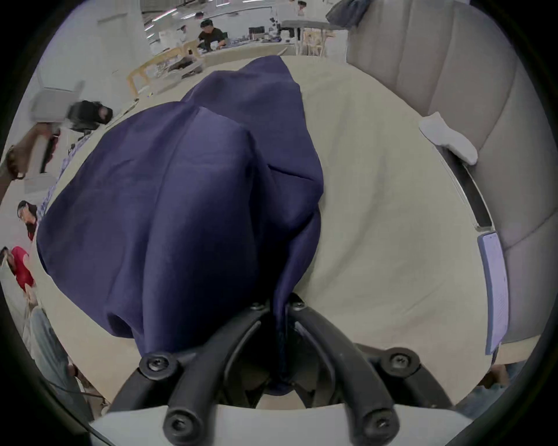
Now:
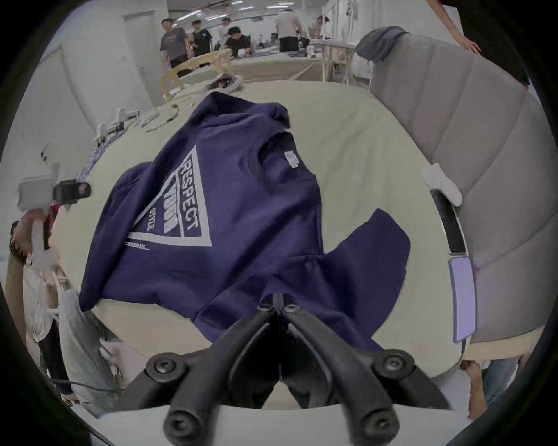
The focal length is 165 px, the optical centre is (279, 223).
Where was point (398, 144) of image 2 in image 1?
[384, 101]
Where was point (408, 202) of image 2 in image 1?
[413, 162]
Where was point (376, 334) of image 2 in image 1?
hidden
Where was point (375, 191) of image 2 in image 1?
[362, 144]
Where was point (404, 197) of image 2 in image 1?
[406, 155]
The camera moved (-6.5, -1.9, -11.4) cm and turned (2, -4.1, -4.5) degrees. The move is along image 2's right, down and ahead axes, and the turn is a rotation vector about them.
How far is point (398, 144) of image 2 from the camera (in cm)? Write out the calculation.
In image 1: (384, 101)
Lens distortion: too large to triangulate
Depth by eye ≈ 36.2 cm
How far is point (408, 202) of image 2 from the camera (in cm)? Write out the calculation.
In image 1: (413, 162)
Lens distortion: too large to triangulate
Depth by eye ≈ 26.4 cm
